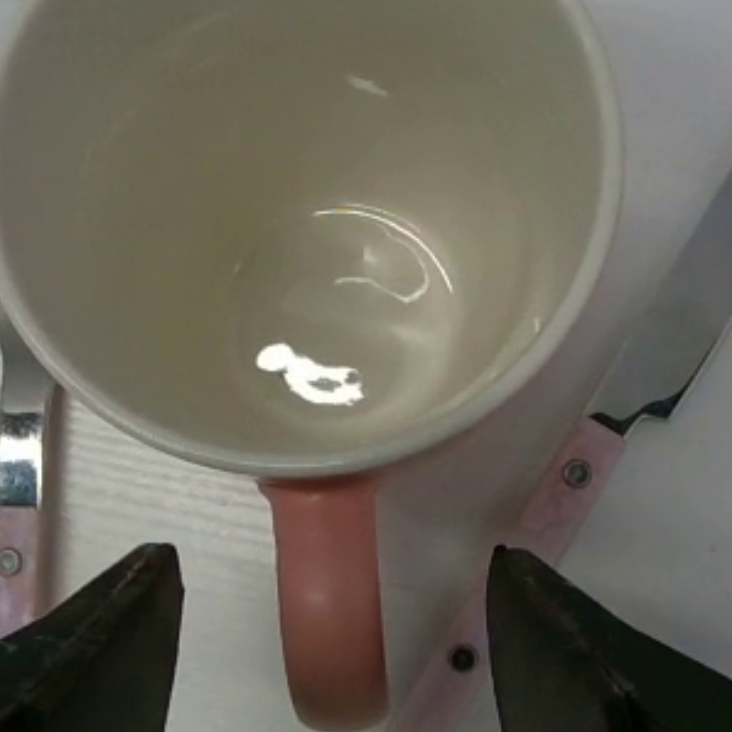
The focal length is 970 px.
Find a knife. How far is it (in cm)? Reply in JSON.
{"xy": [725, 251], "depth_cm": 21.3}
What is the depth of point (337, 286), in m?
0.22
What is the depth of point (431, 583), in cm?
21.2
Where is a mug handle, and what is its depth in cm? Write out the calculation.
Location: (323, 519)
Edge pixels: (280, 608), (378, 602)
Size in pixels = √((378 - 280)² + (608 - 602)²) = 98 px
True size ≈ 1.3 cm
Distance from the camera = focal length × true size / size in pixels = 970 × 1.3 / 98 = 12.9 cm
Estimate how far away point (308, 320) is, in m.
0.22
